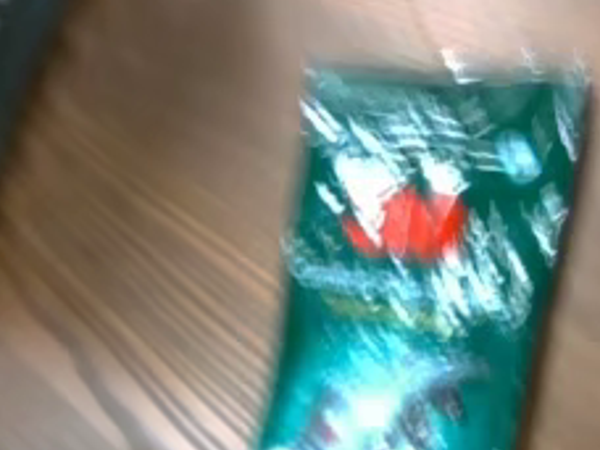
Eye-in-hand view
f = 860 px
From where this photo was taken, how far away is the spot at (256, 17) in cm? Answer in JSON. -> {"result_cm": 49.0}
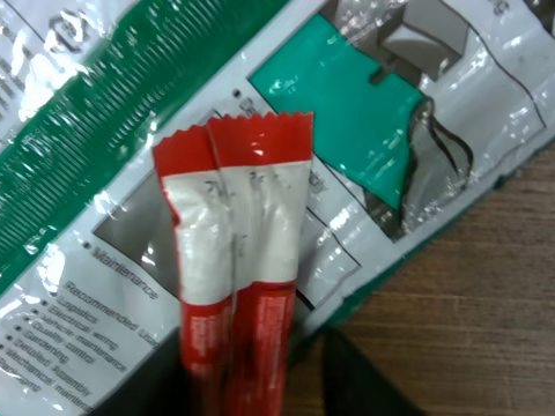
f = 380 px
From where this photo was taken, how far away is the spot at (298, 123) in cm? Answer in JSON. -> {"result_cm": 7.8}
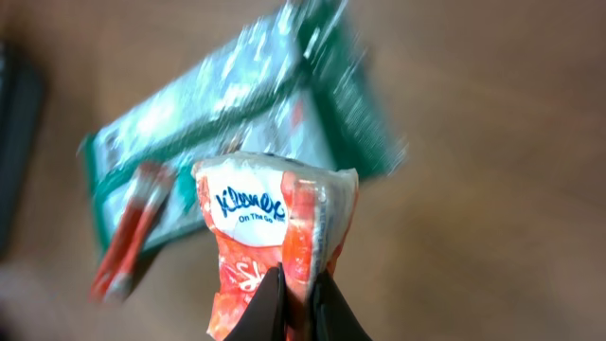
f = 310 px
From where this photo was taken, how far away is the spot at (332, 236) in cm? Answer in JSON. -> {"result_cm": 8.4}
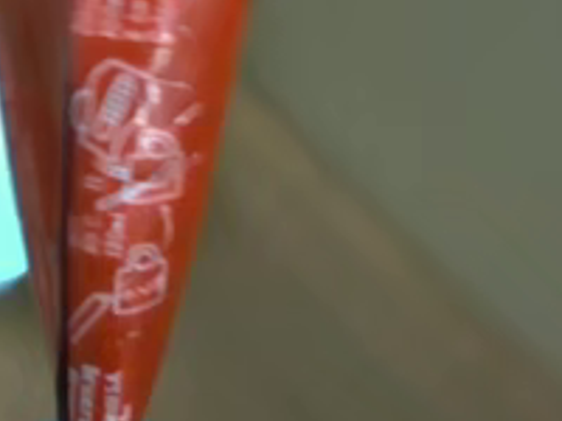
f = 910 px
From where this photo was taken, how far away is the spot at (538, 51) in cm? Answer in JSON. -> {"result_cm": 29.9}
